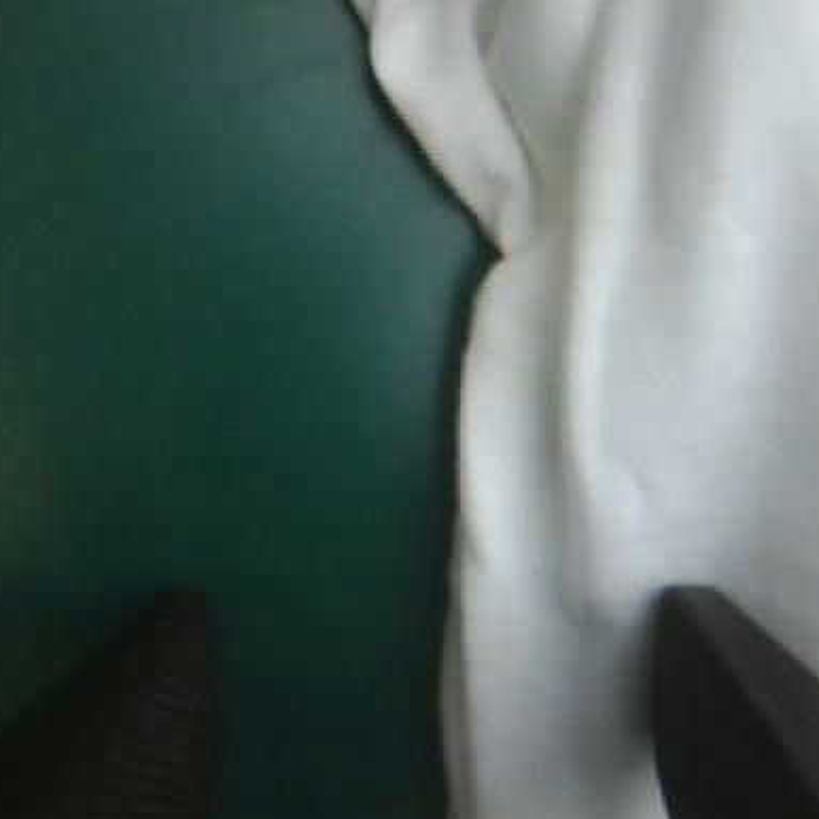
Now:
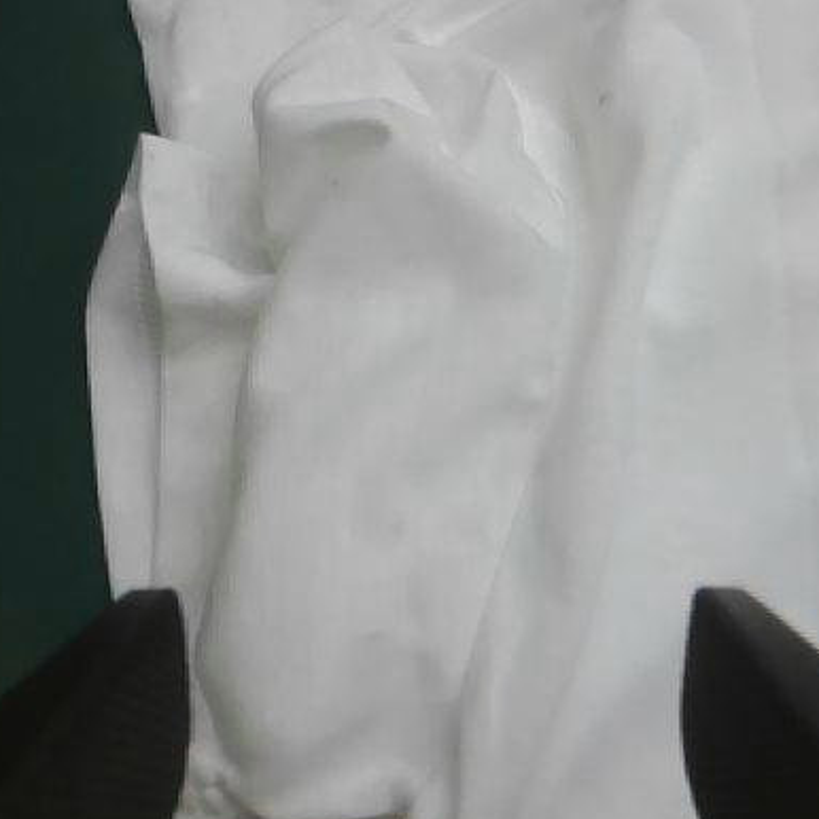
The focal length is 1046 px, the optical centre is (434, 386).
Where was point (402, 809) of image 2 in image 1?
out of view
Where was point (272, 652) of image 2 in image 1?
out of view
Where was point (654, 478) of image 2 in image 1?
out of view
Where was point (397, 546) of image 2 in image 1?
out of view
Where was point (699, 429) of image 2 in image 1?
out of view
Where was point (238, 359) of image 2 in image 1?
out of view
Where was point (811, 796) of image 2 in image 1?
on the gripper
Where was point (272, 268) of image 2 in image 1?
out of view
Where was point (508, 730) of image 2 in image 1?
out of view
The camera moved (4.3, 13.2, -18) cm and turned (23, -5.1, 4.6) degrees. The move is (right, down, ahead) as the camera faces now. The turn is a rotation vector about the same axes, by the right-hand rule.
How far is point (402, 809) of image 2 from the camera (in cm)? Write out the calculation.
In image 1: out of view, so can't triangulate
Estimated depth ≈ 23.0 cm
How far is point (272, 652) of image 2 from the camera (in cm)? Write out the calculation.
In image 1: out of view, so can't triangulate
Estimated depth ≈ 22.5 cm
